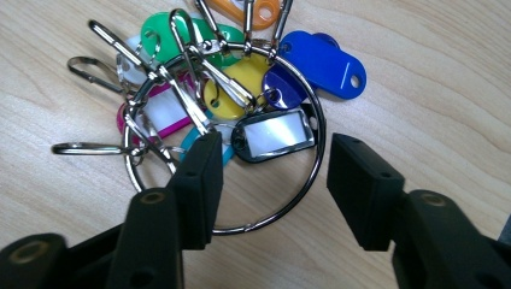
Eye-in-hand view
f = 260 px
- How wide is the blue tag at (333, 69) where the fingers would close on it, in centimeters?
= 2.2
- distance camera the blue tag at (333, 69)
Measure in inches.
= 4.9
